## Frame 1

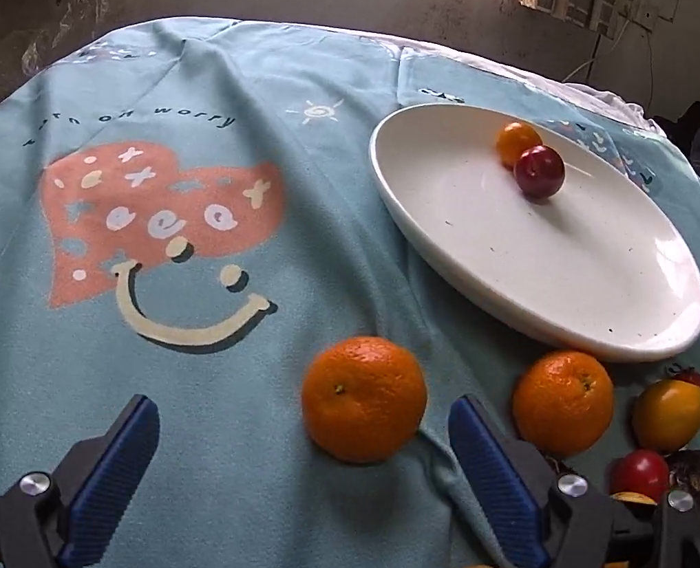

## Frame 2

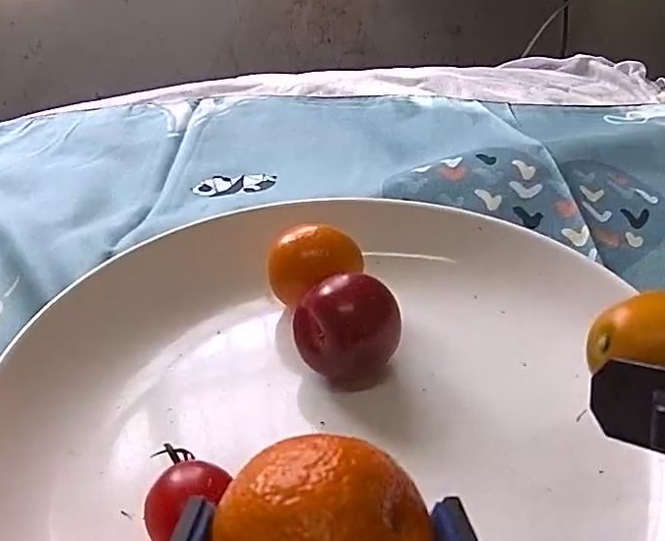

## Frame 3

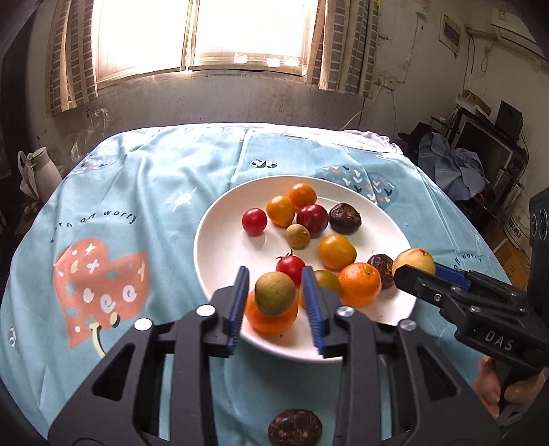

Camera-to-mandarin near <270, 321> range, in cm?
15 centimetres.
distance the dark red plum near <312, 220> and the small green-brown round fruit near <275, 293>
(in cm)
14 centimetres.
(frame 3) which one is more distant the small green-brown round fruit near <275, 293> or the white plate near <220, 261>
The white plate.
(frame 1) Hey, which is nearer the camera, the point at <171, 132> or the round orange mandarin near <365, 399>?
The round orange mandarin near <365, 399>.
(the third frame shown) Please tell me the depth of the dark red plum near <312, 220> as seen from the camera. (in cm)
25 centimetres.
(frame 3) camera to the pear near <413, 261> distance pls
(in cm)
13 centimetres.
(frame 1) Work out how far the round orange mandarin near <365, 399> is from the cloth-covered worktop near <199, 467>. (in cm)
6 centimetres.
